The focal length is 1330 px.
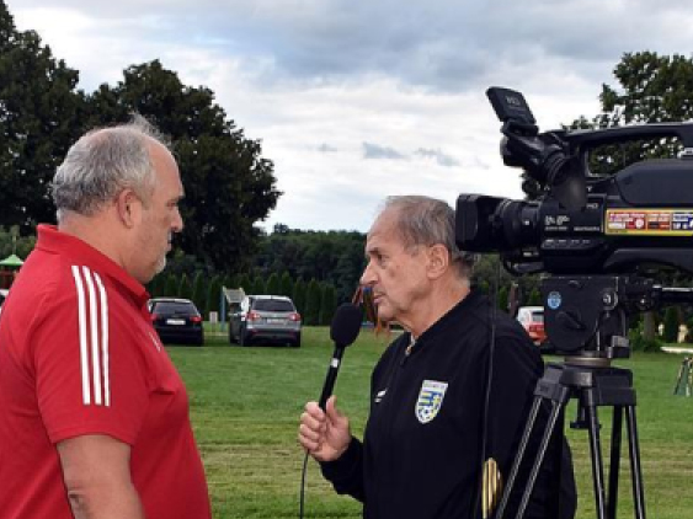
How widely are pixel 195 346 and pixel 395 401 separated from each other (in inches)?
1577

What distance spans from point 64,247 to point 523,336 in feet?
4.82

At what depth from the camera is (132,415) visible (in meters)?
3.12

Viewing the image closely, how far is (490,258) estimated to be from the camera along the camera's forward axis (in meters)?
4.39

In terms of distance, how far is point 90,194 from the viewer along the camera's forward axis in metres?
3.38

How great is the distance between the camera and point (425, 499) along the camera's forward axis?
3.97m

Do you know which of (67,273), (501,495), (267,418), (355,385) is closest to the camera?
(67,273)

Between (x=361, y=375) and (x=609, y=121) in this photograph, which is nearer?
(x=361, y=375)

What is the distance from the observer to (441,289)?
14.0ft

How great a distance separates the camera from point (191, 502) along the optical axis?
3.50 metres

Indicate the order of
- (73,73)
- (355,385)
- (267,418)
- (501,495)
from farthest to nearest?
(73,73) → (355,385) → (267,418) → (501,495)

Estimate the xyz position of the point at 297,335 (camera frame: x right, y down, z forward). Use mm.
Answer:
(-1646, 2531, 44384)

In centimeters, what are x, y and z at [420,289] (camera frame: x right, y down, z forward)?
(24, 10, 427)

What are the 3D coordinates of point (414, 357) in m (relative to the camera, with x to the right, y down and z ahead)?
(0.21, 0.31, 4.20)

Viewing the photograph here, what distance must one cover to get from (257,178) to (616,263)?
54476 mm

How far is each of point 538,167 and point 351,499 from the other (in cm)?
839

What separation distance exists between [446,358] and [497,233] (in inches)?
17.4

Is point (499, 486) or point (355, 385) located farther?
point (355, 385)

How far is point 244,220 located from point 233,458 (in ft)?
135

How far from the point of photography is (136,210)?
11.2ft

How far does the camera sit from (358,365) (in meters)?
33.3

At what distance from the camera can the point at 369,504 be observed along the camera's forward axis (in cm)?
419

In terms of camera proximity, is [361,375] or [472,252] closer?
[472,252]
